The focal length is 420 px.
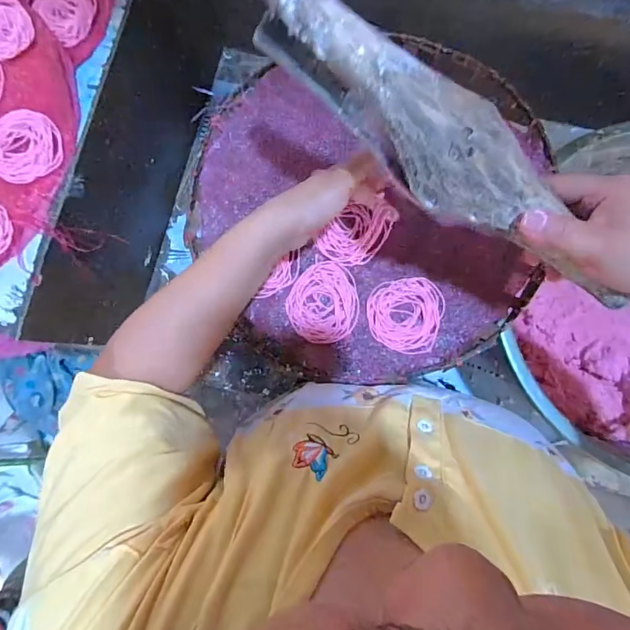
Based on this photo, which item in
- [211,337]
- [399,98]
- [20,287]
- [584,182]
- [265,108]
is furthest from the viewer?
[265,108]

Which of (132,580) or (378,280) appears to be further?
(378,280)

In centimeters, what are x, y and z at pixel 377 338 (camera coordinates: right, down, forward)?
(6.4, 2.4, 42.3)

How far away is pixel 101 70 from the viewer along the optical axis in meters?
0.435

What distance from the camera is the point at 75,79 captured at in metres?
0.432

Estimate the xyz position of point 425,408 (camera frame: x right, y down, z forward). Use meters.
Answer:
(0.094, 0.078, 0.353)

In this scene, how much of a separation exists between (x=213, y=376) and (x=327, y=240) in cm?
30.7

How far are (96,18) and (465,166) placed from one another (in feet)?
1.442

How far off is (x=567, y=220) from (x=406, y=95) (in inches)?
4.82

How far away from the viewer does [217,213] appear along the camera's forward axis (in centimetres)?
45.0

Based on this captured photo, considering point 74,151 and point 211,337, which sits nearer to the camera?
point 211,337

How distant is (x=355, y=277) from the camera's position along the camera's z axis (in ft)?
1.431

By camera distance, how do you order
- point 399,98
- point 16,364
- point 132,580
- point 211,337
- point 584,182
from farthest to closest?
point 16,364 > point 211,337 > point 584,182 > point 399,98 > point 132,580

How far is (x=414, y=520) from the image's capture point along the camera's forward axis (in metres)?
0.254

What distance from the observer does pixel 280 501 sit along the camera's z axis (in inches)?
10.60

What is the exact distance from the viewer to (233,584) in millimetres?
224

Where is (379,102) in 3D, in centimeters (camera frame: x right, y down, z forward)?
(3.9, -12.6, 24.3)

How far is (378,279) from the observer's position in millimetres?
433

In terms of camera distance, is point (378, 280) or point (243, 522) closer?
point (243, 522)

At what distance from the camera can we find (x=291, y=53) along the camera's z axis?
0.886ft

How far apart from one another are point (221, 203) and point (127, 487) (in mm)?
294

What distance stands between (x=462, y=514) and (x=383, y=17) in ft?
2.340

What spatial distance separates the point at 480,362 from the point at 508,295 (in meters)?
0.213
